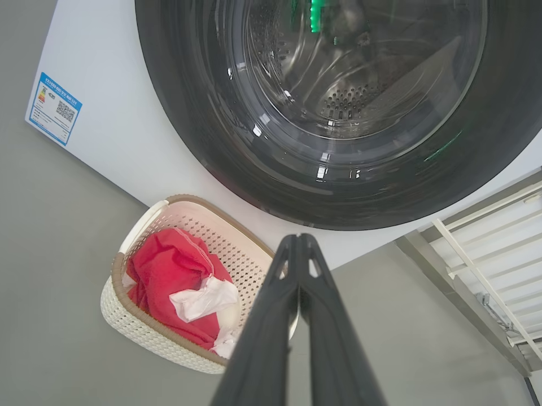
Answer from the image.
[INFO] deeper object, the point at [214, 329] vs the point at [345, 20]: the point at [214, 329]
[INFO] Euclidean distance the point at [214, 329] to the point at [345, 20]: 19.0 inches
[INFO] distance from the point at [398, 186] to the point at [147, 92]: 14.8 inches
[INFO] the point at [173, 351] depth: 14.7 inches
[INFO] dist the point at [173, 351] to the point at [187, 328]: 1.7 inches
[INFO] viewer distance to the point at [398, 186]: 14.7 inches
